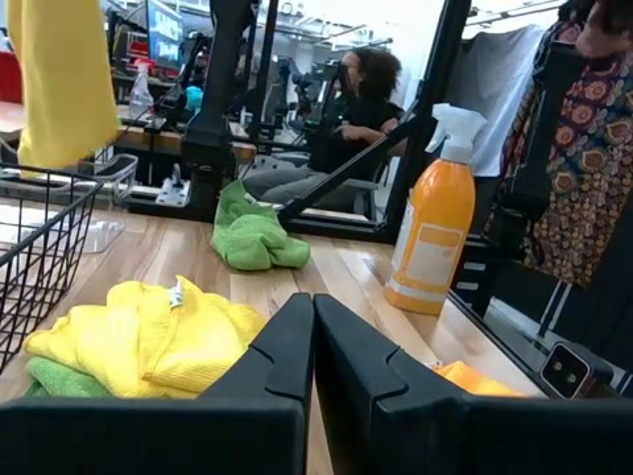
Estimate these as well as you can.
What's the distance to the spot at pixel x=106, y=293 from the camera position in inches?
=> 18.0 in
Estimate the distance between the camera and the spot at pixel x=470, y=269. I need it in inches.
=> 32.8 in
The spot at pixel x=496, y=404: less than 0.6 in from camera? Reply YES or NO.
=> NO
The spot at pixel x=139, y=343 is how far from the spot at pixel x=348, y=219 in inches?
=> 22.8 in
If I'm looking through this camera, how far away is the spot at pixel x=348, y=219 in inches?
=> 32.8 in
